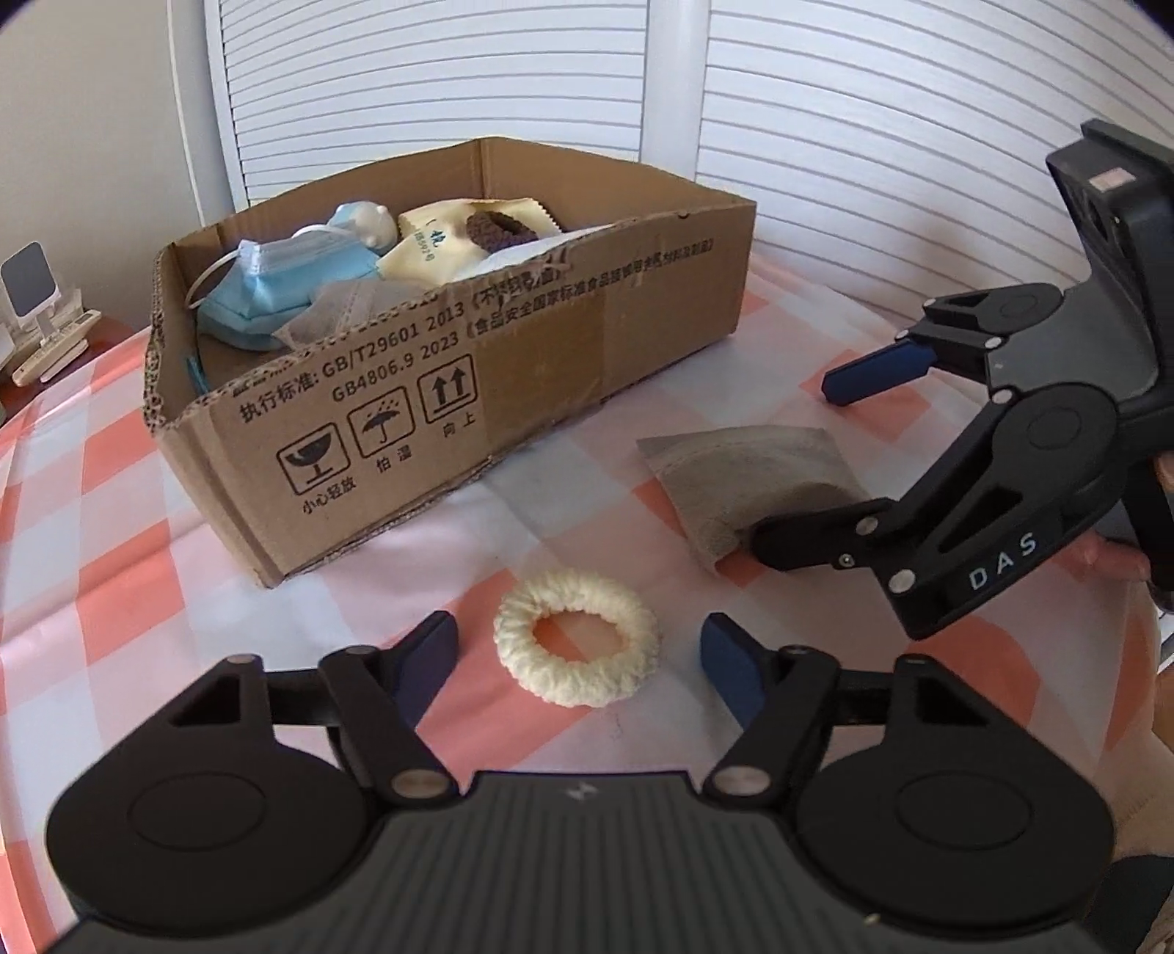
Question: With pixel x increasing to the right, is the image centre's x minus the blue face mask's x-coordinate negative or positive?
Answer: positive

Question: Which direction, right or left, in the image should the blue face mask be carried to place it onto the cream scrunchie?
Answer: right

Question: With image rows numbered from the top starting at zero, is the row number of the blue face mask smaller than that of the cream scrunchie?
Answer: yes

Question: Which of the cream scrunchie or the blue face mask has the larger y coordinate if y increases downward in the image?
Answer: the cream scrunchie

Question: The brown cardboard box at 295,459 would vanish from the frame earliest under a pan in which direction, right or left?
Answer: right

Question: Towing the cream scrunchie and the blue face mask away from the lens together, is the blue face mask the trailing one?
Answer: no

